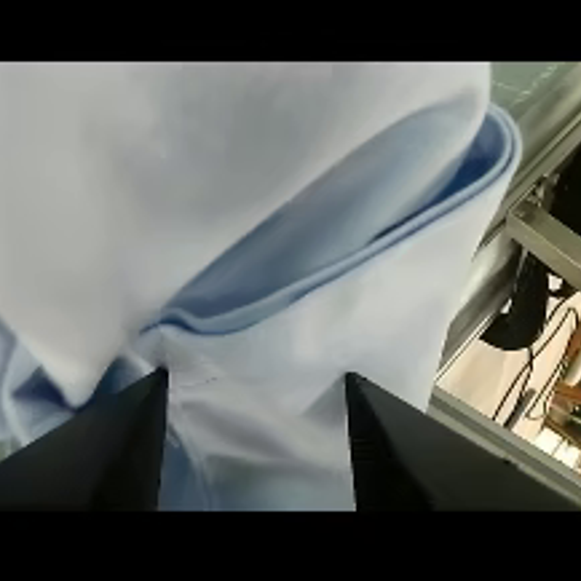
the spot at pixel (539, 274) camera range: 56.3 cm
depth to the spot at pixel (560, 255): 45.1 cm
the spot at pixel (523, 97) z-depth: 43.4 cm
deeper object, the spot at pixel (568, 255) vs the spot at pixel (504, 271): the spot at pixel (504, 271)
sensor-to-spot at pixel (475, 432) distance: 36.0 cm
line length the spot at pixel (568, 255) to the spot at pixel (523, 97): 11.1 cm
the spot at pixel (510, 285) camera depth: 58.1 cm
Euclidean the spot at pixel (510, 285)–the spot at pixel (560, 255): 13.2 cm
